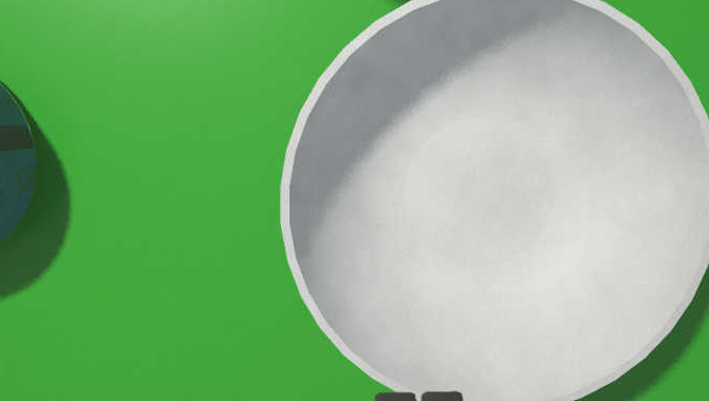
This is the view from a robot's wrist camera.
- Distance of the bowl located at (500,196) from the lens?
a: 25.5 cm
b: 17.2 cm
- a
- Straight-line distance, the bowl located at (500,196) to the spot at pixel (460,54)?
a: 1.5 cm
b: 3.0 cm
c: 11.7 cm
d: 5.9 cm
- d
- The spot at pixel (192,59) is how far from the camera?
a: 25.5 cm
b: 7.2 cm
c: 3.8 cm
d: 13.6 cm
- a
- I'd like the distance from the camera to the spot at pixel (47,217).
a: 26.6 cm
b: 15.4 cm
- a
